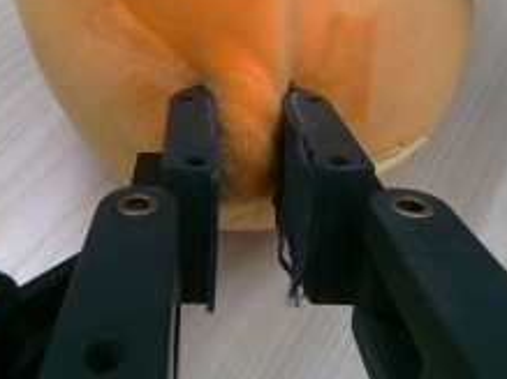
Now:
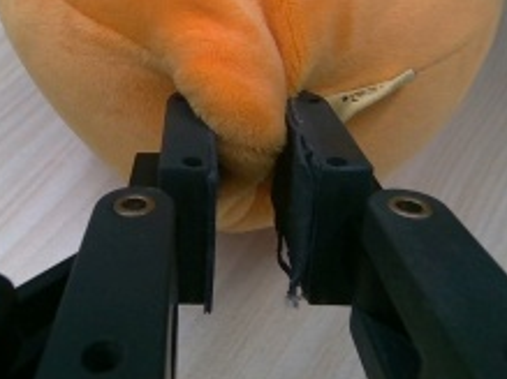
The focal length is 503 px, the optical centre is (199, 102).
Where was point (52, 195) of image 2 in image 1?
[7, 167]
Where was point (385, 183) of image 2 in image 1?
hidden
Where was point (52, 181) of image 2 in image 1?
[7, 153]
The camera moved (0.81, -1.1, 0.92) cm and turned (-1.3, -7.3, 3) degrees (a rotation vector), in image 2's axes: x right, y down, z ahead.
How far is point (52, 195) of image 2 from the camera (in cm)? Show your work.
In image 1: (7, 167)
Lens distortion: small
Without the rotation = (7, 167) rotated by (1.3, 7.3, -3) degrees = (81, 161)
Parallax in y = 161 − 195 = -34 px
Pixels from centre = 161 − 102 = 59 px
Depth = (focal length × move down − pixels from centre × move ahead) ÷ parallax = (503 × (-1.1) − 59 × 0.92) ÷ (-34) = (-553.3 − 54.28) ÷ (-34) = -607.58 ÷ (-34) = 17.9 cm
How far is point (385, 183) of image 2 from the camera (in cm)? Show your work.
In image 1: hidden, so can't triangulate
Depth by eye ≈ 16.6 cm
